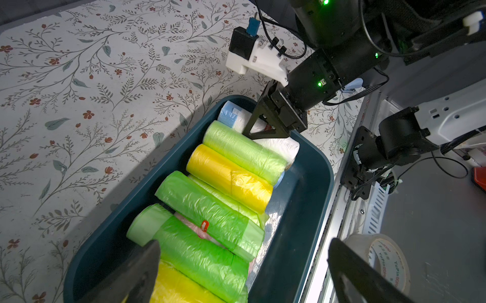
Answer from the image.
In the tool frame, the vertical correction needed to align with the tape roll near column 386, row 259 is 237 millimeters down.
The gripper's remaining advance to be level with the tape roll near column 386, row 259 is 142 millimeters.
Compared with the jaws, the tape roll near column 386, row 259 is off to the right.
